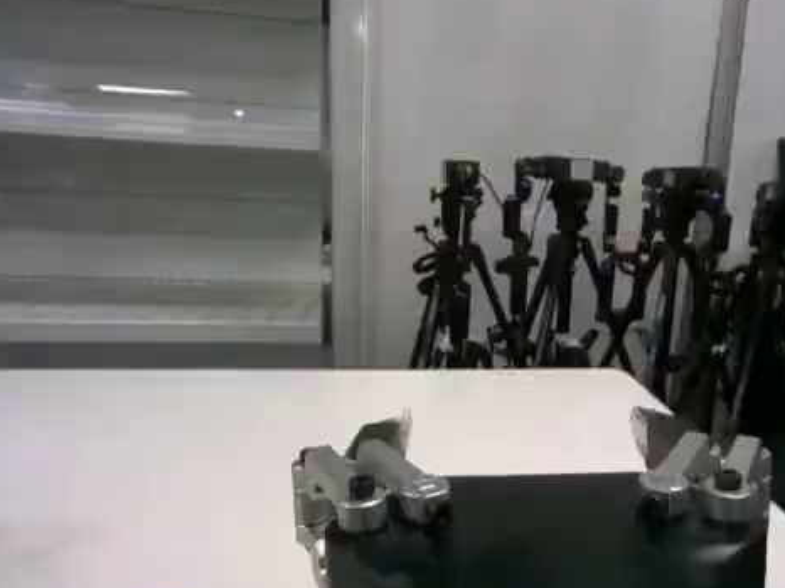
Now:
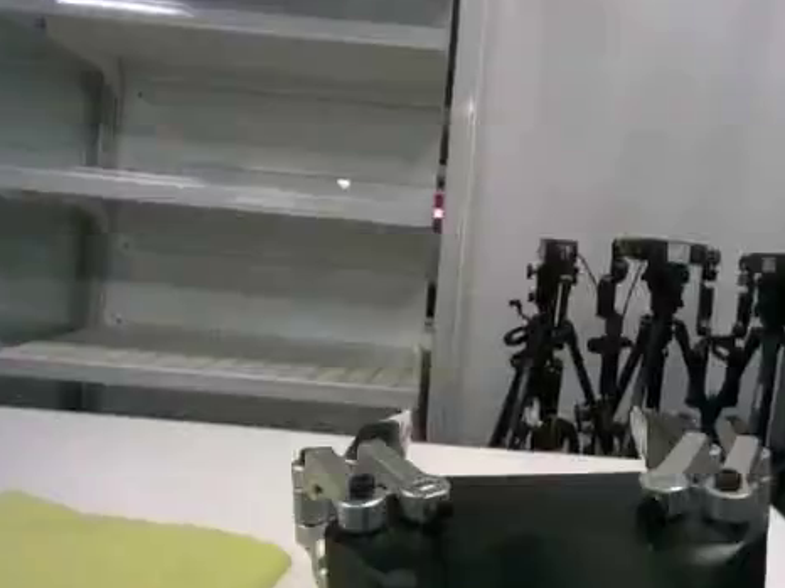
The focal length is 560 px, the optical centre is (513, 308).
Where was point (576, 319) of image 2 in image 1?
[483, 241]
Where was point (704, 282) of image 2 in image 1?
[609, 199]
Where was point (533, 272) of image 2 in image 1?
[436, 195]
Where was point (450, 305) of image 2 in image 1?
[355, 235]
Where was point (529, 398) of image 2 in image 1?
[440, 325]
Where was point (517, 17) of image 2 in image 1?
out of view
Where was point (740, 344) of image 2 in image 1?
[645, 259]
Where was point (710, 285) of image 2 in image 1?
[614, 202]
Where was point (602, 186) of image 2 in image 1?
[505, 104]
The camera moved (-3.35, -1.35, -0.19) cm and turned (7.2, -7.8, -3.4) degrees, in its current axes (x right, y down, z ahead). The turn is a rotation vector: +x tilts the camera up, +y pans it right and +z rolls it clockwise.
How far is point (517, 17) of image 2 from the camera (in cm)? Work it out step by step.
Match in image 1: out of view, so can't triangulate
Depth by eye ≈ 159.3 cm
